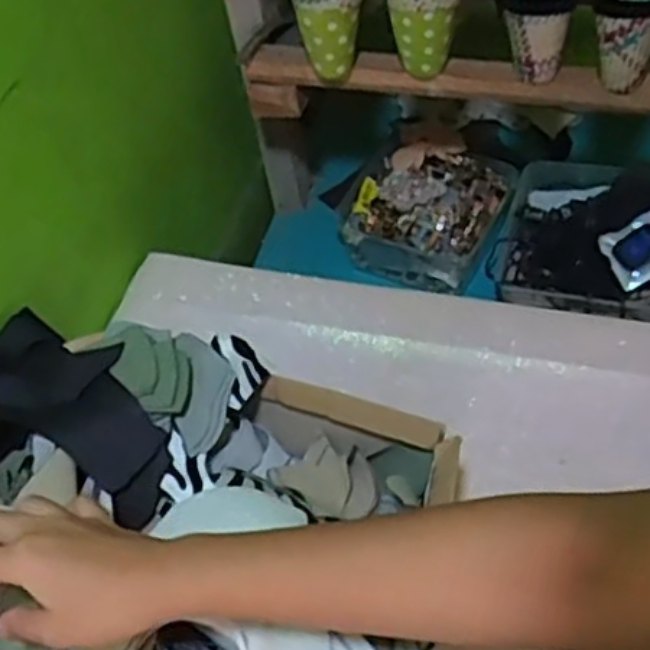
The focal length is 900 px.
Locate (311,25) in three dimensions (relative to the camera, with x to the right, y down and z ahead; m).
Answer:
(-0.010, -0.255, 0.790)

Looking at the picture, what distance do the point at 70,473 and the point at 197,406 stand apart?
9.5 cm

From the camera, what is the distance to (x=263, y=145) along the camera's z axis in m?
1.047

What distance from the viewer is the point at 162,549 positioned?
463 millimetres

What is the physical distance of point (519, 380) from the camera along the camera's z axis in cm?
73.3

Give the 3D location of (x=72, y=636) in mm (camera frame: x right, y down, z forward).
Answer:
(-129, 160, 457)

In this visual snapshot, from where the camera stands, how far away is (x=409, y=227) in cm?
96.9

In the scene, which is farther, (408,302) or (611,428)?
(408,302)

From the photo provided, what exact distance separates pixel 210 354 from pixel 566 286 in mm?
416

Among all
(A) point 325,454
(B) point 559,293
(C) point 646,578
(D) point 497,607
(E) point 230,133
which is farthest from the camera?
(E) point 230,133

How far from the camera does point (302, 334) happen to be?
783 mm

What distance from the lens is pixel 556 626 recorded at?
0.388 meters

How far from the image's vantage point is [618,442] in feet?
2.292

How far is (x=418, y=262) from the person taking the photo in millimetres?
959

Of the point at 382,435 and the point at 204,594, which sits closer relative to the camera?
the point at 204,594

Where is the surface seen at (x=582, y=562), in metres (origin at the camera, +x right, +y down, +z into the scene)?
(0.113, 0.104, 0.381)

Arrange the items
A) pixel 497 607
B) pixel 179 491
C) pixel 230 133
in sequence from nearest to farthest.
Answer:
pixel 497 607
pixel 179 491
pixel 230 133

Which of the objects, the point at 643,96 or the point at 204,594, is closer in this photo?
the point at 204,594

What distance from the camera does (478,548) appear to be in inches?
16.23

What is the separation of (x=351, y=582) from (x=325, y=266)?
74.0 cm

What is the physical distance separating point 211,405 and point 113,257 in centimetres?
25.6

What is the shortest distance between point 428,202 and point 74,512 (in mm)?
577

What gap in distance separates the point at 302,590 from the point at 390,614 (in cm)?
4.5
